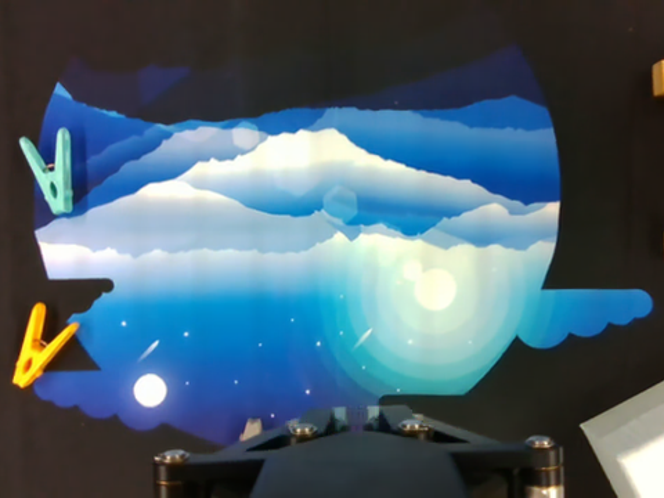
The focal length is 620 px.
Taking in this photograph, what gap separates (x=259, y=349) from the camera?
17.48 inches

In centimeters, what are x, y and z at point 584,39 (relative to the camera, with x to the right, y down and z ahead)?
(17.6, -14.6, 43.0)

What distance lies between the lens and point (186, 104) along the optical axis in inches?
17.28

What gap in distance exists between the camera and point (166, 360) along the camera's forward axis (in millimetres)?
446

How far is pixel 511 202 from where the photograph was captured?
0.436 m

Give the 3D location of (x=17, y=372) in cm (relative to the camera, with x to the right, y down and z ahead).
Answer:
(-21.8, 8.6, 44.5)

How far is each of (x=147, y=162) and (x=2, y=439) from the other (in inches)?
8.67

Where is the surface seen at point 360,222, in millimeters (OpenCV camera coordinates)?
(20, -19, 439)

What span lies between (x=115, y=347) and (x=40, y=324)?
52 mm

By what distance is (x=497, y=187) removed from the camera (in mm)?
436

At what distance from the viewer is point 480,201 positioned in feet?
1.432

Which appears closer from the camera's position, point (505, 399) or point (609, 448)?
point (609, 448)

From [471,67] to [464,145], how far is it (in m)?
0.054

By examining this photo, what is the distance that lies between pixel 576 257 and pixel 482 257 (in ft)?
0.220

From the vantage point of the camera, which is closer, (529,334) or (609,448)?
(609,448)

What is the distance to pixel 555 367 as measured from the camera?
0.440 m

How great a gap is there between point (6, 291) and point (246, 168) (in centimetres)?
18.7

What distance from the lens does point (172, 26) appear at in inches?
17.22

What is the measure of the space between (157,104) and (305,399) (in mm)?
230

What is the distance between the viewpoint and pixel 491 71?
1.420ft

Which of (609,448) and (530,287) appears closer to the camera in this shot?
(609,448)
